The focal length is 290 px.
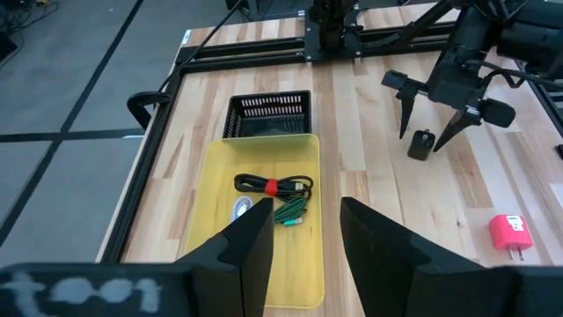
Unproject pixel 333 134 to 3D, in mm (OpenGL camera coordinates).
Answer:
(94, 51, -535)

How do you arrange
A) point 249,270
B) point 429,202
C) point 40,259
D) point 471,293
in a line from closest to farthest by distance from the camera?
point 471,293, point 249,270, point 429,202, point 40,259

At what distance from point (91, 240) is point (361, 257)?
1.728m

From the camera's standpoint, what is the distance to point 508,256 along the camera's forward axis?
14.95 inches

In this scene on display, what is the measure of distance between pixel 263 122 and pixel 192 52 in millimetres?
308

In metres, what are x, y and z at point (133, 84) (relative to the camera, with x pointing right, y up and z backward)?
(-1.123, 0.572, -2.116)

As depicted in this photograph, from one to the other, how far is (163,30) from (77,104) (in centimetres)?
96.4

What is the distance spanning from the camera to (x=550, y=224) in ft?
1.294

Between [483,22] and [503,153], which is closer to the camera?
[483,22]

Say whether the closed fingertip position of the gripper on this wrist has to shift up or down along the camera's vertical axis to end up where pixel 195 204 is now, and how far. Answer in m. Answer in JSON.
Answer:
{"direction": "down", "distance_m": 0.045}

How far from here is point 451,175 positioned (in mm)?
456

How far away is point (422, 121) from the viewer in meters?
0.521

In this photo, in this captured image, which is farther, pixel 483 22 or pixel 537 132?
pixel 537 132

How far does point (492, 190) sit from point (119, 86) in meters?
2.381

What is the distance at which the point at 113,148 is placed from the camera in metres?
1.772

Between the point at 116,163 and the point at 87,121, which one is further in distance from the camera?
the point at 87,121

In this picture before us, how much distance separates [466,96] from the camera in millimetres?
369

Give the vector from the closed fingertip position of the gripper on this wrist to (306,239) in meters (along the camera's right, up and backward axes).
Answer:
(0.025, -0.100, -0.323)

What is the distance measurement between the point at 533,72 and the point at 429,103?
205 mm

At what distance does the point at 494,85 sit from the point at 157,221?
675 mm

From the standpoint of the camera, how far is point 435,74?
0.394 meters

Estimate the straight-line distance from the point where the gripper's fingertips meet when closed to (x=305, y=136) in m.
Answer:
0.359

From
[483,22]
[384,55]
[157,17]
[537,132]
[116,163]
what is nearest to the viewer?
[483,22]

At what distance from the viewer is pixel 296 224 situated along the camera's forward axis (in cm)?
44.8

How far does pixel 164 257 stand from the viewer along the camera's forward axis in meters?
0.449

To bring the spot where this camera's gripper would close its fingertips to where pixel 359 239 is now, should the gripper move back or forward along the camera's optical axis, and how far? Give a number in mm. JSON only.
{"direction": "back", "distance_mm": 24}

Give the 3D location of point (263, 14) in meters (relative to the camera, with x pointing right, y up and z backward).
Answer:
(-0.165, 1.209, -2.335)
